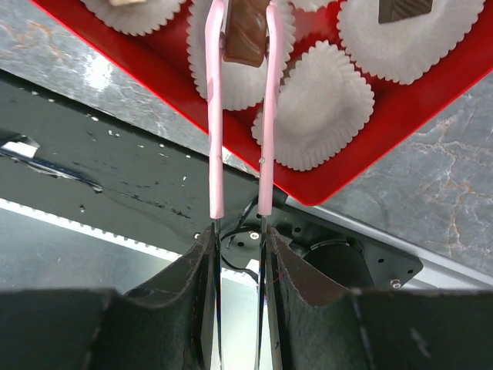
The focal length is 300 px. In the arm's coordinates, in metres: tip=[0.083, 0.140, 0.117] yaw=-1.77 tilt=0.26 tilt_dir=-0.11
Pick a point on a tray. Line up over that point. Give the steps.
Tray: at (152, 58)
Where the gripper would land: (244, 133)
Error right in the image ≈ -0.057 m
Error up in the image ≈ 0.061 m
Image right, in the arm's axes = (cos(yaw), sin(yaw)) = (cos(-1.77), sin(-1.77)) = (-0.198, -0.980)
Image up, in the arm's axes = (-sin(yaw), cos(yaw)) = (0.980, -0.198)
Move = error right × image right + error up × image up = -0.057 × (-0.198, -0.980) + 0.061 × (0.980, -0.198) = (0.071, 0.044) m
New position = tip + move = (0.083, 0.140) + (0.071, 0.044) = (0.154, 0.184) m
Distance to move = √(0.071² + 0.044²) = 0.084 m
Lined up to begin with (within 0.02 m)? 0.084 ≥ 0.02, so no
